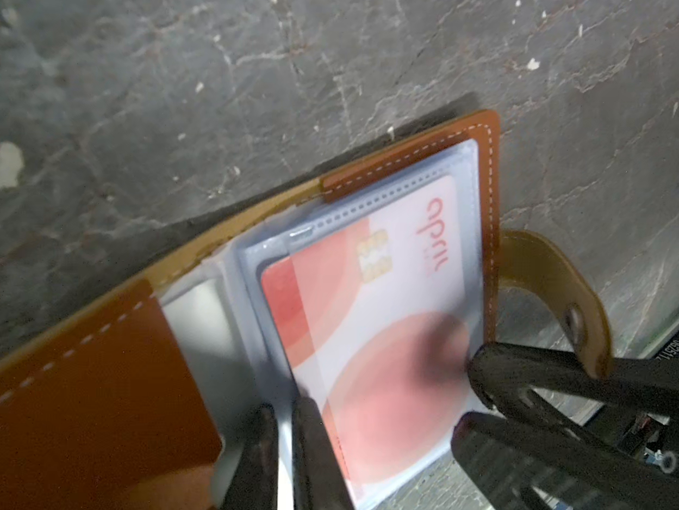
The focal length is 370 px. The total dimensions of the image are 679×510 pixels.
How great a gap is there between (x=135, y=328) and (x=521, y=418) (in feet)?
0.369

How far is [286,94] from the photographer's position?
0.076 meters

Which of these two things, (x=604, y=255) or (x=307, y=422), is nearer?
(x=307, y=422)

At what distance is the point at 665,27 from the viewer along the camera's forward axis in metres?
0.168

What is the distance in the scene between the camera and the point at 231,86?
6.9 cm

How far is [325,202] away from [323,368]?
0.128 feet

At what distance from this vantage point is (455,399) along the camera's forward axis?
131mm

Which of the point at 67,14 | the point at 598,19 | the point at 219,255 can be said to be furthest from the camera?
the point at 598,19

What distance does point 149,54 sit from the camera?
0.058 meters

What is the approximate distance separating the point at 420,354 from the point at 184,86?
9.0 cm

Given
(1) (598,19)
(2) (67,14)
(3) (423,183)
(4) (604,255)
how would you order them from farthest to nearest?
(4) (604,255), (1) (598,19), (3) (423,183), (2) (67,14)

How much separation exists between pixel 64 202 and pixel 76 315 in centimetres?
2.0

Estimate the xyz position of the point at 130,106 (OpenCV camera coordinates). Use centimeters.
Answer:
(-3.8, -2.5, 5.9)

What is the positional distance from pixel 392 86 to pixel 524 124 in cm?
6.1

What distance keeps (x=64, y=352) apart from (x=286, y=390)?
0.050m

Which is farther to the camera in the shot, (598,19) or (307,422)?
(598,19)

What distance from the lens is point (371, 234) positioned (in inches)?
3.48

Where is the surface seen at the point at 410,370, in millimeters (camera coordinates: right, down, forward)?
(19, 30, 112)

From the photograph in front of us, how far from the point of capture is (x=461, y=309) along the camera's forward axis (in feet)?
0.384

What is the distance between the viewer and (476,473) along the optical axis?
0.105m

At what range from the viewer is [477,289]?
0.119 m

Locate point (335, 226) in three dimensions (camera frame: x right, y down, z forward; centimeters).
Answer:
(-0.1, -0.6, 8.3)
